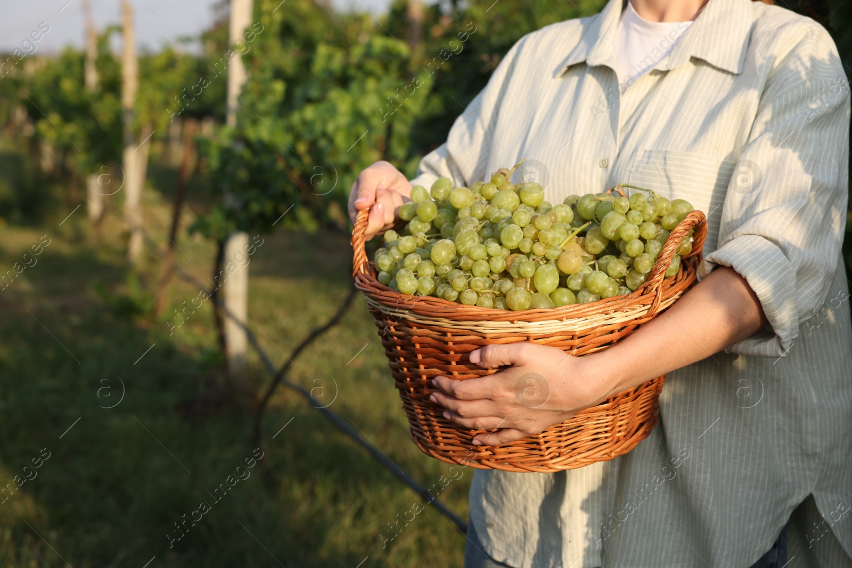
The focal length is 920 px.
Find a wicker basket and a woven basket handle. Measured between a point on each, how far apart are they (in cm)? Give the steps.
Wicker basket: pixel (564, 328), depth: about 95.4 cm
Woven basket handle: pixel (669, 254), depth: about 96.1 cm
Offset in the image plane: about 13.5 cm
Depth offset = 96.1 - 95.4 = 0.7 cm
Distance = sqrt(offset in the image plane^2 + depth offset^2) = sqrt(13.5^2 + 0.7^2) = 13.5 cm
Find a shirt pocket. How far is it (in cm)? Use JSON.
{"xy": [687, 182], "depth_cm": 109.4}
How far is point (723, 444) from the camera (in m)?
1.10
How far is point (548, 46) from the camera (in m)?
1.31
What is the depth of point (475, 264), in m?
1.02
